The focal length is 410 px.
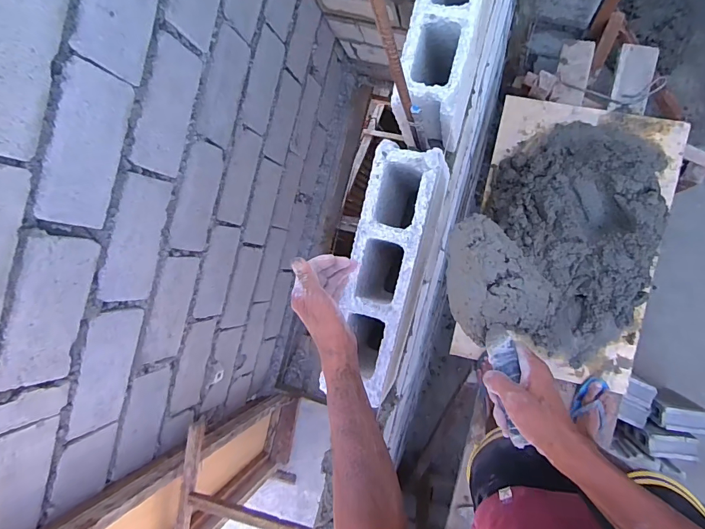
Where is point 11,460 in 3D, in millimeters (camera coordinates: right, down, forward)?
(-913, 529, 1190)

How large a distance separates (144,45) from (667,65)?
230.5 cm

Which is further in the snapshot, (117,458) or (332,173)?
(332,173)

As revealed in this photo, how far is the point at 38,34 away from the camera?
3.065 ft

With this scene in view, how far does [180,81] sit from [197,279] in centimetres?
72.8

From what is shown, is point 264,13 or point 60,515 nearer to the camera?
point 60,515

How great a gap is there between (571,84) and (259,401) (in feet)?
7.343

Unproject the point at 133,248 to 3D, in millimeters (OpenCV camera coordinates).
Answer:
(-675, -48, 1337)

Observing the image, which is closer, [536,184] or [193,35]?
[536,184]

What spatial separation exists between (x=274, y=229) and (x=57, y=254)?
1.098 m

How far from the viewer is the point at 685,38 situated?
1.847 m

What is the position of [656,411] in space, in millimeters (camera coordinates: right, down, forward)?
(1356, 656, 1685)

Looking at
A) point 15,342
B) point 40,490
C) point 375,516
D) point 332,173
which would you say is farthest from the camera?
point 332,173

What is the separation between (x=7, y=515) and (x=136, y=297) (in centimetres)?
67.5

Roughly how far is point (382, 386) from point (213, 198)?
4.129 ft

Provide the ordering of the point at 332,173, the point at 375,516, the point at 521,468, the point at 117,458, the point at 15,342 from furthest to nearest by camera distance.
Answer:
the point at 332,173, the point at 117,458, the point at 15,342, the point at 521,468, the point at 375,516

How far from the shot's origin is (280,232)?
2207 millimetres

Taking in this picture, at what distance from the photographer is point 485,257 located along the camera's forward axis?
0.462m

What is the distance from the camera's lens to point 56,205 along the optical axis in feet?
3.538

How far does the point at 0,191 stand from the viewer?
37.76 inches

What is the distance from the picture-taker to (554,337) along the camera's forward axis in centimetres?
116.2

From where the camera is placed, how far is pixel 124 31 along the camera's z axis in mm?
1107

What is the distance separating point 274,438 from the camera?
2.574 meters
